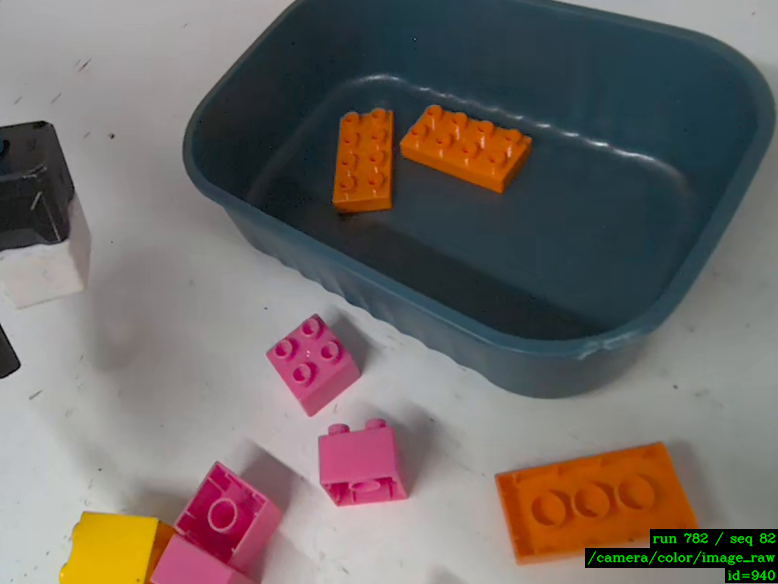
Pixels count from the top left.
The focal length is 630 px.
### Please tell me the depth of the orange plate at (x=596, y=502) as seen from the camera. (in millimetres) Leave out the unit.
237

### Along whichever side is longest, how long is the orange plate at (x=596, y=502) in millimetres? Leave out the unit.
64

